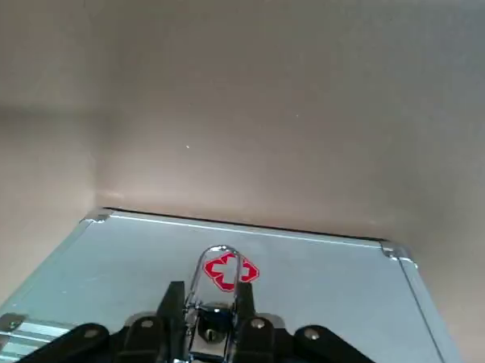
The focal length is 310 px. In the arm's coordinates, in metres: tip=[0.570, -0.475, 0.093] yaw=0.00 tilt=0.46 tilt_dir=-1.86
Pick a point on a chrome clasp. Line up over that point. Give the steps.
Chrome clasp: pixel (210, 316)
Where the gripper would land: (212, 298)
Error right in the picture ≈ 0.002 m
Error up in the picture ≈ 0.002 m
Picture right, in the arm's axes = (cos(yaw), sin(yaw)) = (cos(0.00), sin(0.00)) = (1.000, 0.000)
Picture up, in the arm's axes = (-sin(yaw), cos(yaw)) = (0.000, 1.000)
Move = error right · picture right + error up · picture up = 0.002 · (1.000, 0.000) + 0.002 · (0.000, 1.000) = (0.002, 0.002) m
New position = tip + move = (0.570, -0.475) + (0.002, 0.002) = (0.572, -0.473) m
Length of the move = √(0.002² + 0.002²) = 0.003 m
Lined up before the move (within 0.02 m)? 0.003 < 0.02, so yes
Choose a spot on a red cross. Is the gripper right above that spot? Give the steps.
Red cross: pixel (232, 273)
Where the gripper would land: (212, 298)
Error right in the picture ≈ 0.006 m
Error up in the picture ≈ -0.016 m (measured in the arm's xy plane; from this camera angle, the point appears above the landing spot)
Picture right, in the arm's axes = (cos(yaw), sin(yaw)) = (cos(0.00), sin(0.00)) = (1.000, 0.000)
Picture up, in the arm's axes = (-sin(yaw), cos(yaw)) = (0.000, 1.000)
Move = error right · picture right + error up · picture up = 0.006 · (1.000, 0.000) + (-0.016) · (0.000, 1.000) = (0.006, -0.016) m
New position = tip + move = (0.570, -0.475) + (0.006, -0.016) = (0.576, -0.491) m
Length of the move = √(0.006² + (-0.016)²) = 0.017 m
Lined up (within 0.02 m)? 0.017 < 0.02, so yes
